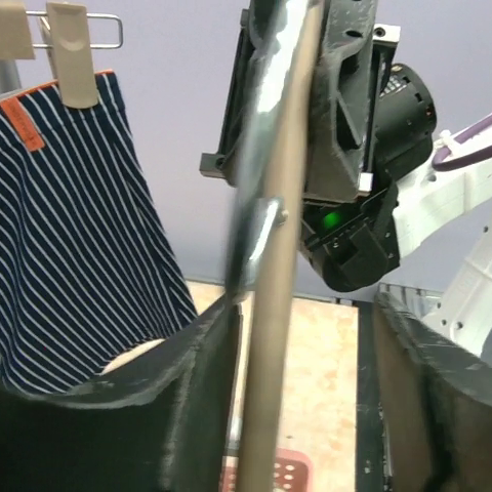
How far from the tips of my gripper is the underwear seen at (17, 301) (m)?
0.229 m
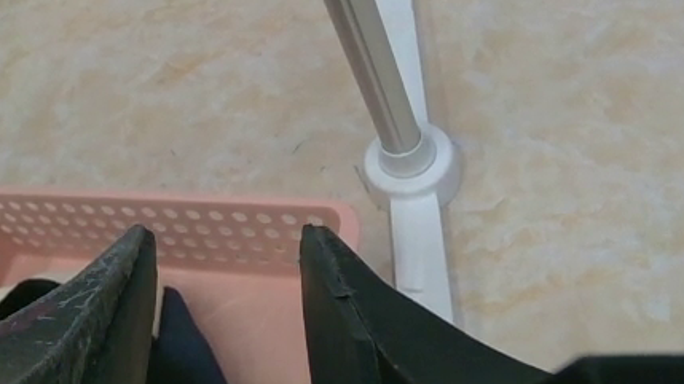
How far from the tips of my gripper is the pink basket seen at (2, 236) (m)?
0.387 m
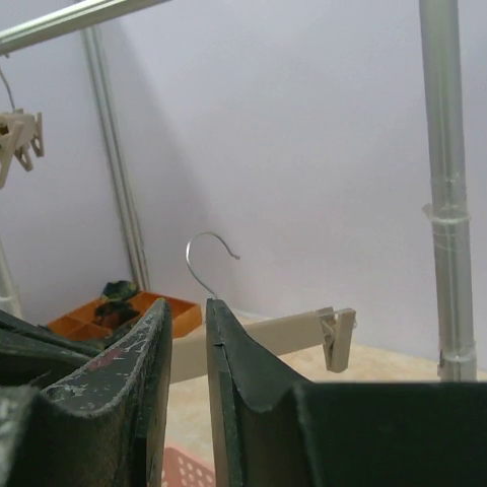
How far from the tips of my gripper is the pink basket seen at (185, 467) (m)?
0.414 m
